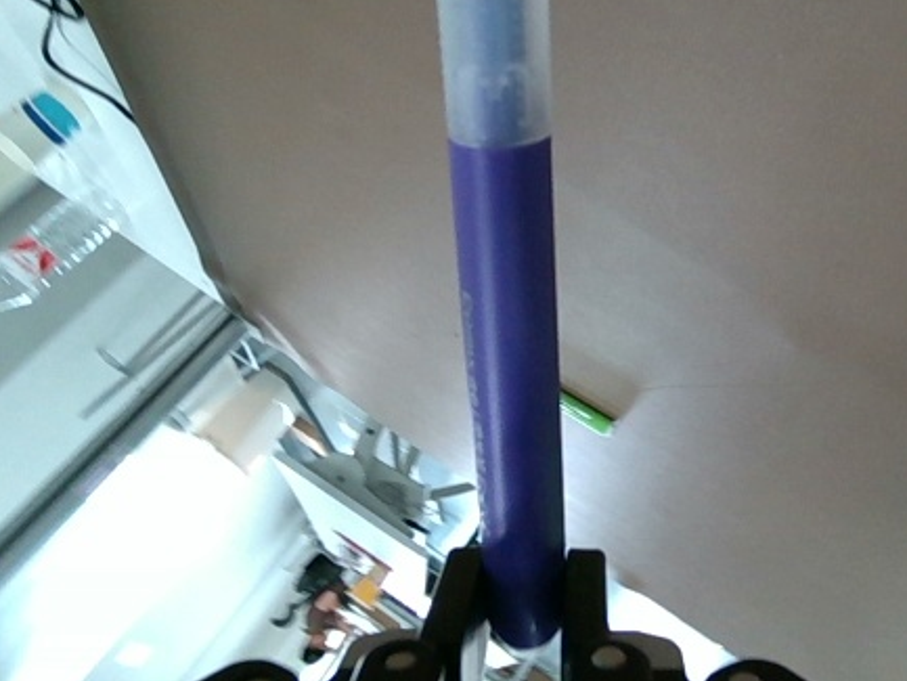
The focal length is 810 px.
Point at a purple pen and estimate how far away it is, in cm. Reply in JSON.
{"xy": [505, 323], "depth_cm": 13.0}
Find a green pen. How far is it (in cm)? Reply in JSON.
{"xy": [589, 411], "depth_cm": 71.4}
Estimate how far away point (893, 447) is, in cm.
50.4
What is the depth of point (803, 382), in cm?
50.5
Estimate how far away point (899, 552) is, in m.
0.60
